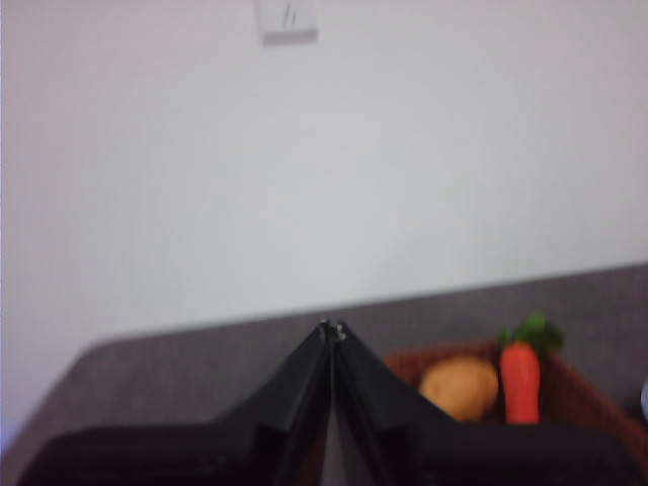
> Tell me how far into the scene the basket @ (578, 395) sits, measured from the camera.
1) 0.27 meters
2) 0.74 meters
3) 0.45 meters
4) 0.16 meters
3
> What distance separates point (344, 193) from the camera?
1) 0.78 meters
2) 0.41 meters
1
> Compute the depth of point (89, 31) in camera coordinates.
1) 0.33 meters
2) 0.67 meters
2
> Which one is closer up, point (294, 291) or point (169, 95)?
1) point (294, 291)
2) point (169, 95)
2
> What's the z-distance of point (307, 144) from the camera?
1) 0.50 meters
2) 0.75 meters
2
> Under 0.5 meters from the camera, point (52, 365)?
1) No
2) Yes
1
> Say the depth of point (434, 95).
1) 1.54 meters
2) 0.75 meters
2
